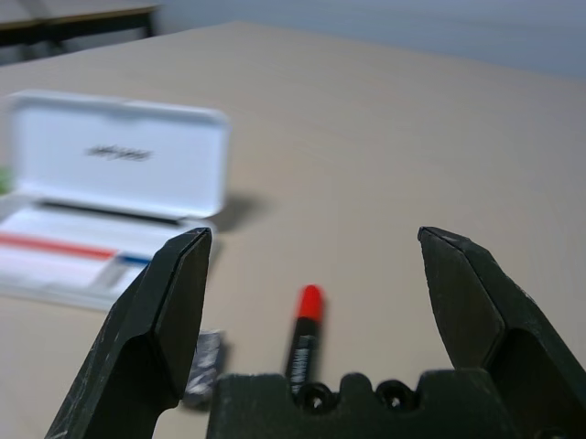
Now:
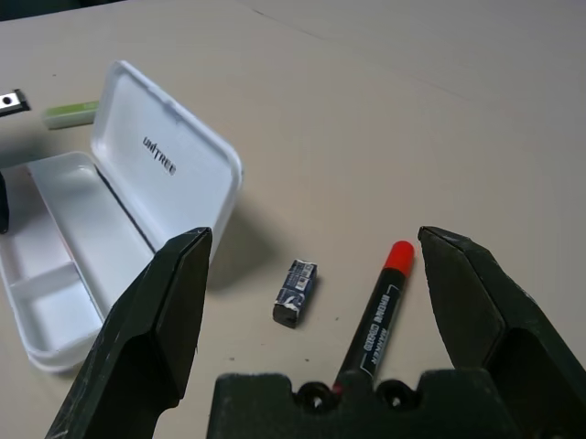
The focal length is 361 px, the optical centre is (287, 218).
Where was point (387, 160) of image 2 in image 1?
[281, 207]
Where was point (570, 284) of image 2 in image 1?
hidden
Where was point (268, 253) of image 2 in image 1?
hidden
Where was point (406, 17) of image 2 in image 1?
[277, 75]
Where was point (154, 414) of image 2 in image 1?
on the gripper
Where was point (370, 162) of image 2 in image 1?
[265, 211]
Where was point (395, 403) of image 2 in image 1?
on the gripper
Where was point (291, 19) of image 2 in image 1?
[168, 83]
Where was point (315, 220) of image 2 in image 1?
[217, 282]
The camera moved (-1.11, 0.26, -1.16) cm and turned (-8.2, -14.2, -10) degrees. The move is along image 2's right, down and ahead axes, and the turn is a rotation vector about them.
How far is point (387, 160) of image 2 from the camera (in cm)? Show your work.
Match in image 1: (281, 207)
Lens distortion: small
Without the rotation = (281, 207) rotated by (8.2, 14.2, 10) degrees = (379, 161)
Parallax in x = 379 - 387 = -8 px, too small to triangulate
Depth by eye ≈ 34.3 cm
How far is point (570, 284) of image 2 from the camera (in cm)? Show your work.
Match in image 1: hidden, so can't triangulate
Depth by eye ≈ 24.1 cm
